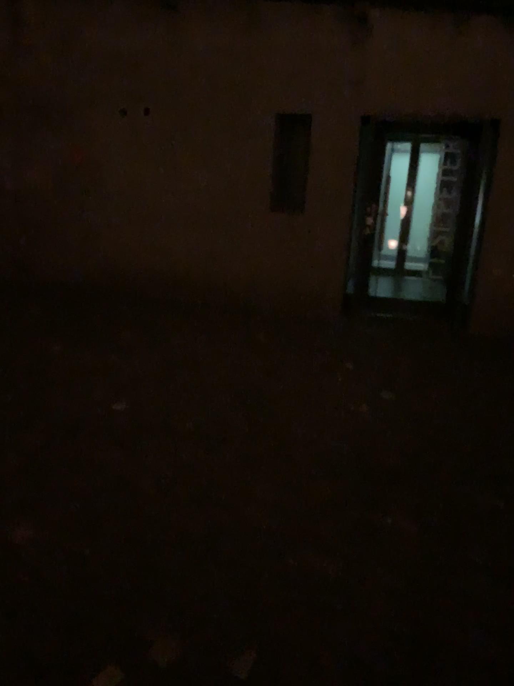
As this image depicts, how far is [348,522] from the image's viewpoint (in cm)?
242

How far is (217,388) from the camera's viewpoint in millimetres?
3756

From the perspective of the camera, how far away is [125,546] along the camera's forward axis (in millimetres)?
2207

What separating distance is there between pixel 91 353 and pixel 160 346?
535 mm

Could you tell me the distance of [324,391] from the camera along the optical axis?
3.80 m

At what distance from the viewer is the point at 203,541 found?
2.26 metres

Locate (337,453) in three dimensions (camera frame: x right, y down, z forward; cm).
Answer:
(42, 61, 300)

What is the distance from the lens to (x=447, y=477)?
110 inches

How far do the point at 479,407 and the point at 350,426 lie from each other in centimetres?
93

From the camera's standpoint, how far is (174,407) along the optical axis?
3447mm

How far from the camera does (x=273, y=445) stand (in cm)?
306

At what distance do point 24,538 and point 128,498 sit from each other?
17.8 inches

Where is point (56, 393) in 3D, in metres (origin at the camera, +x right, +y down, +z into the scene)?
(-1.23, 0.36, 3.54)

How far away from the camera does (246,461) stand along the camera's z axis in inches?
113

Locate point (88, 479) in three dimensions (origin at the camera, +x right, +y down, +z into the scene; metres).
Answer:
(-0.77, 0.66, 2.65)
